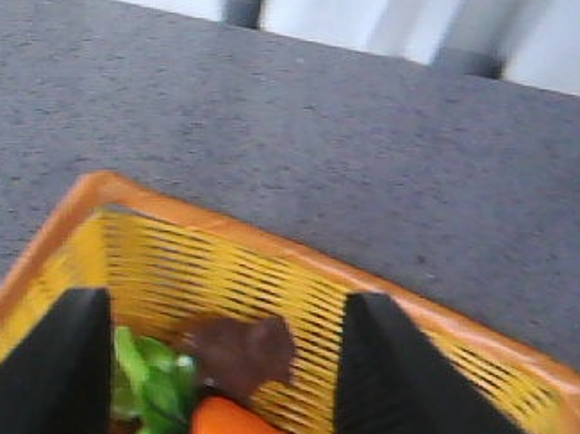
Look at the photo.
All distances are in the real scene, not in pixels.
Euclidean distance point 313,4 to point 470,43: 131 mm
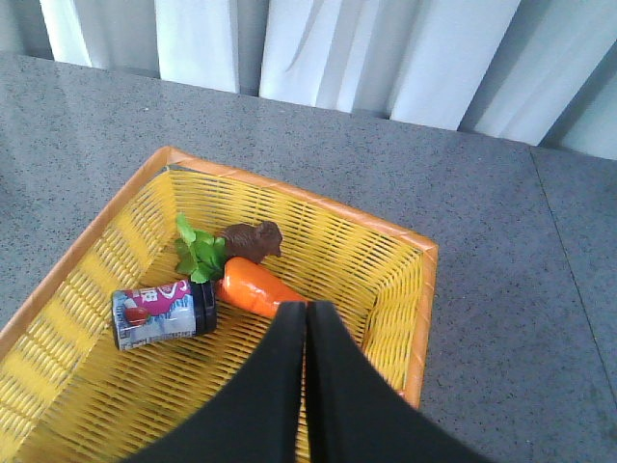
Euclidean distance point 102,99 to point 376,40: 345 mm
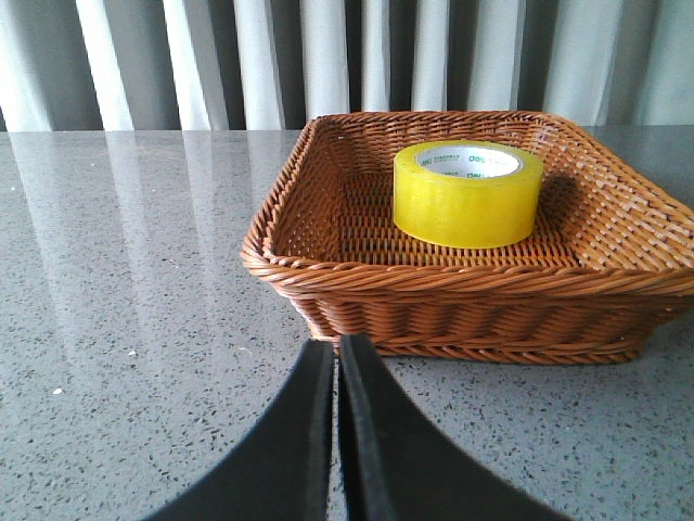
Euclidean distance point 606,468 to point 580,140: 288 mm
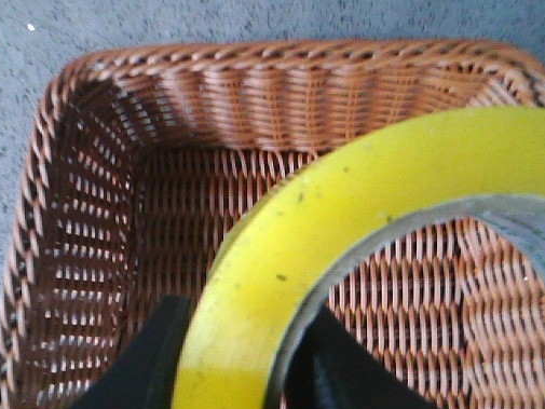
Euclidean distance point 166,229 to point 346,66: 129 mm
